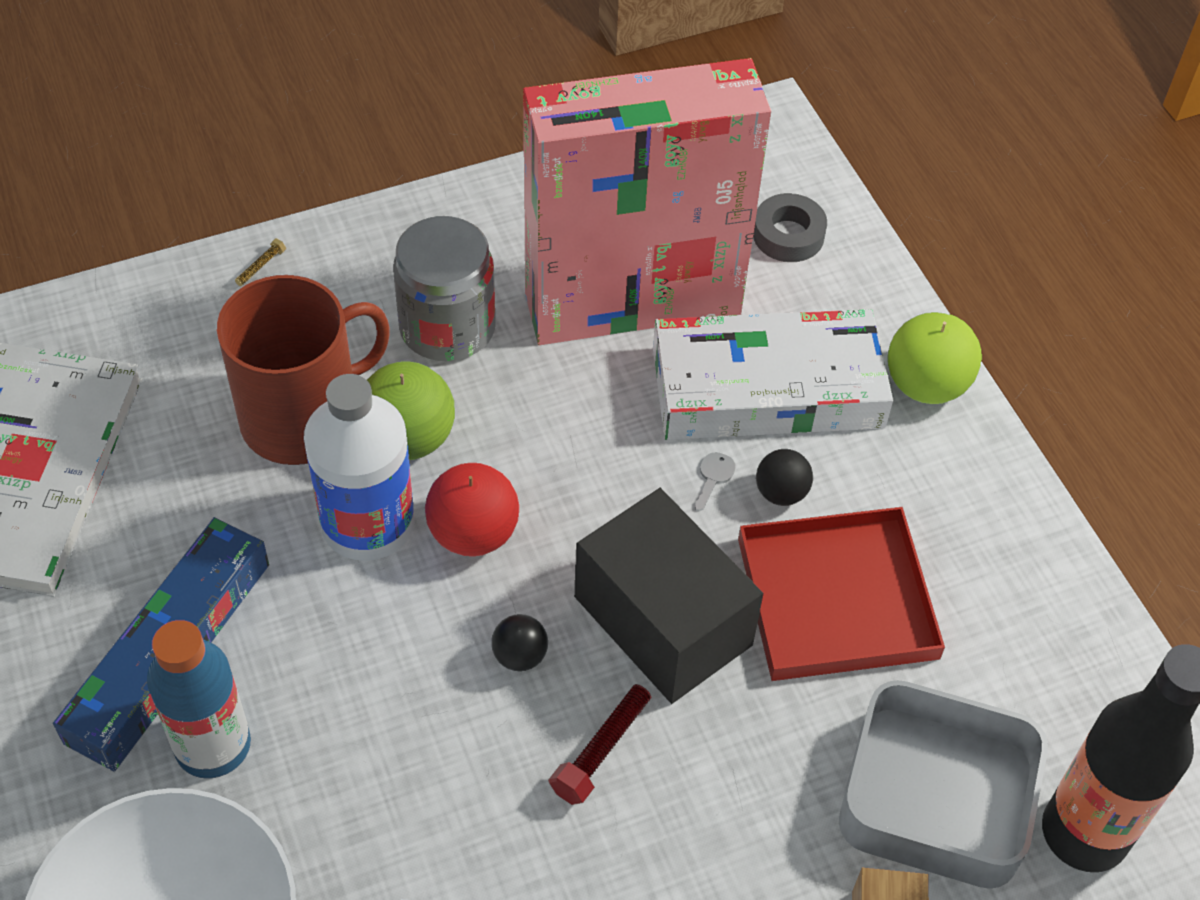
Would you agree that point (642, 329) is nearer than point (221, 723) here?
No

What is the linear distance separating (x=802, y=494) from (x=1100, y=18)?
1.849m

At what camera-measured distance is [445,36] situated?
280.0cm

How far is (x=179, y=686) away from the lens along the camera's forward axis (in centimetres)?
109.8

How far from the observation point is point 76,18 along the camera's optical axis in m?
2.799

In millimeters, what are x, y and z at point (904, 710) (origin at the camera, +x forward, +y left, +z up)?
(1227, -211, -181)

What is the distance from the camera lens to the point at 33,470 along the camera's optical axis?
4.284ft

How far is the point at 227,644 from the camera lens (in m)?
1.248

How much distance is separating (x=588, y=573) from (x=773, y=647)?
14.5 cm

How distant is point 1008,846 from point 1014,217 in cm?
159.7

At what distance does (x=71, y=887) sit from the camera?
111.6 cm

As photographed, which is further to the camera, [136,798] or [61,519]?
[61,519]

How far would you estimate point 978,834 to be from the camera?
1.179 m

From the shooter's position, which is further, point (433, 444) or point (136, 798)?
point (433, 444)

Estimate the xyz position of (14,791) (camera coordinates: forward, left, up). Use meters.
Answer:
(1.181, 0.391, -0.228)

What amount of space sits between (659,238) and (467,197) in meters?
0.235

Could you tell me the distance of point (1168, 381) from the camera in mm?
2445
